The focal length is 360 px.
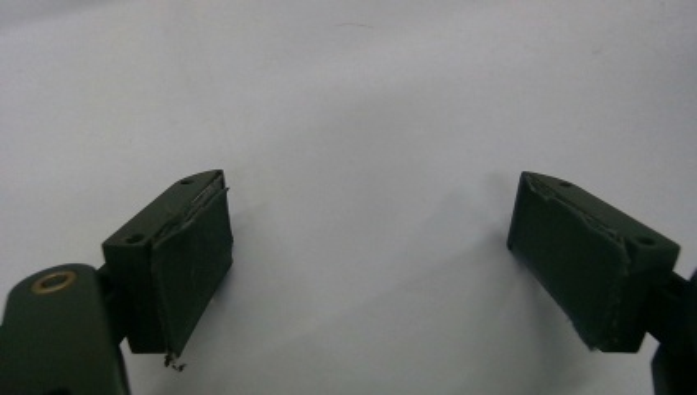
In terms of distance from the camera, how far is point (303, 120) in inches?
4.93

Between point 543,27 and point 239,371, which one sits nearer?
point 239,371

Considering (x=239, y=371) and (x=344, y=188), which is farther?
(x=344, y=188)

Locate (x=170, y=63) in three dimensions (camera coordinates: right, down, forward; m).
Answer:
(-0.069, -0.052, 0.137)

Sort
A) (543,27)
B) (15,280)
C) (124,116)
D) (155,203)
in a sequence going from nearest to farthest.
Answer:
(155,203) < (15,280) < (124,116) < (543,27)

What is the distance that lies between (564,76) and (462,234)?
8.2 cm

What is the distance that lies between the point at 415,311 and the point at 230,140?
0.264 ft

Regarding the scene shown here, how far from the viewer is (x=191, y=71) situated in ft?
0.443

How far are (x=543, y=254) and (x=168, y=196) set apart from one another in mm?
84

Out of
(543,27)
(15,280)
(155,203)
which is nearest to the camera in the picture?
(155,203)

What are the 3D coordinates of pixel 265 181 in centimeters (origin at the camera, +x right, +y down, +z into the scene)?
(-2.7, -0.5, 11.4)

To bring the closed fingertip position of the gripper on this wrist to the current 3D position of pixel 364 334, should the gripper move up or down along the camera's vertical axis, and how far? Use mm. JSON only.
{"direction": "down", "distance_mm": 34}

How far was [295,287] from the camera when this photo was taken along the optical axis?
99 mm

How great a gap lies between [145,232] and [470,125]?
10.6 cm

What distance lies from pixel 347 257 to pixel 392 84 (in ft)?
0.226

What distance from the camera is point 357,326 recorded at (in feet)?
0.310

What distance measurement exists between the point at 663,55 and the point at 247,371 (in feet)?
0.626

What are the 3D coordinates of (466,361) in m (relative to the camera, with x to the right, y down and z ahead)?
(0.030, 0.042, 0.091)

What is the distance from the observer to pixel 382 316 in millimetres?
96

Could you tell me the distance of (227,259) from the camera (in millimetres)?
101

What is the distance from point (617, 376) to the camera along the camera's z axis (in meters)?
0.089

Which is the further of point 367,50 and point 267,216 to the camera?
point 367,50

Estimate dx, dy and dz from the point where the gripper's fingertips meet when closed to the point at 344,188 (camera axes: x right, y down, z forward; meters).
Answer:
(-0.011, -0.005, 0.002)

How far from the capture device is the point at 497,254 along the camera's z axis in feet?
0.342

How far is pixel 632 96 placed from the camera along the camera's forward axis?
133mm

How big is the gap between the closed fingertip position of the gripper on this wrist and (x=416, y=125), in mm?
33

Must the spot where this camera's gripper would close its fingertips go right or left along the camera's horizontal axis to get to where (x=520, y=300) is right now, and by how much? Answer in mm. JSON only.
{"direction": "right", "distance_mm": 38}
